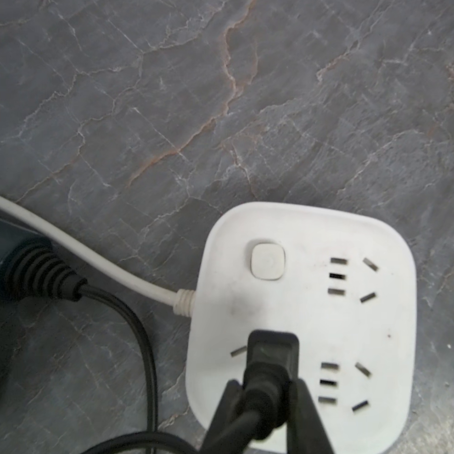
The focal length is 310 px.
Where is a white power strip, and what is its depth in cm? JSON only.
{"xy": [311, 272], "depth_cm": 13.4}
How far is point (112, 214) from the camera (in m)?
0.169
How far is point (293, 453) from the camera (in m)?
0.075
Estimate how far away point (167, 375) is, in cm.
15.8
